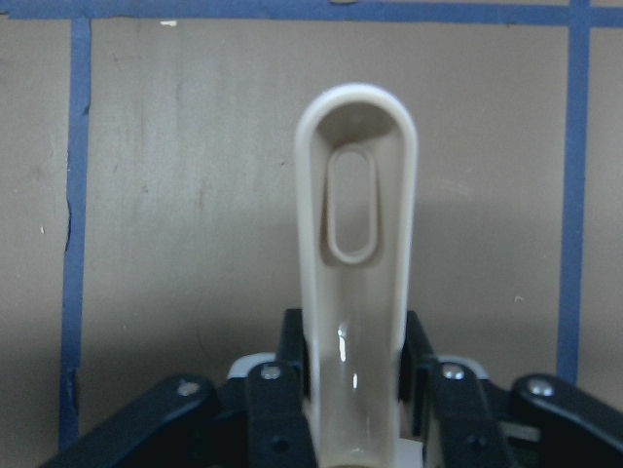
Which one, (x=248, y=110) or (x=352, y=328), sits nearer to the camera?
(x=352, y=328)

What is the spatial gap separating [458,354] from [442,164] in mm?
90

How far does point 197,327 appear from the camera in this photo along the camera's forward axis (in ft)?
0.722

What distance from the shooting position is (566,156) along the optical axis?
212mm

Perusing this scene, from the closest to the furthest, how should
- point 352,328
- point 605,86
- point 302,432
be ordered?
point 302,432
point 352,328
point 605,86

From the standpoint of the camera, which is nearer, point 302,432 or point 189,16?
point 302,432

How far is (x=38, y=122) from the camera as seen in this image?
0.734 ft

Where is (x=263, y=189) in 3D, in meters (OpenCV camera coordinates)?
(-0.027, -0.020, 0.219)

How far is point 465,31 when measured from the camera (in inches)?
8.42

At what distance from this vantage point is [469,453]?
0.079 metres

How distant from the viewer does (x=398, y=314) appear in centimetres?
14.2

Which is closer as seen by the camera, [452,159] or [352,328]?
[352,328]

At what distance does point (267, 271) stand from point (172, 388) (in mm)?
118

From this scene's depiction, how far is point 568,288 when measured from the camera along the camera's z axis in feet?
0.696

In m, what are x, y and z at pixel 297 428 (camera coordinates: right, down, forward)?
(-0.004, 0.037, 0.085)

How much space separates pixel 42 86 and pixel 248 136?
4.17 inches

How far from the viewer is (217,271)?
220 mm

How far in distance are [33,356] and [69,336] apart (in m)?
0.021

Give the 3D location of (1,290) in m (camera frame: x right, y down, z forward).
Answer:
(-0.158, 0.029, 0.225)

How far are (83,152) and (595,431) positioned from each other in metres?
0.230

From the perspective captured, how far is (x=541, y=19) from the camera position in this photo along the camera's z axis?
212 millimetres

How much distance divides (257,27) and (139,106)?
0.069 m

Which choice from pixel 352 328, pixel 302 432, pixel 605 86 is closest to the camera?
pixel 302 432
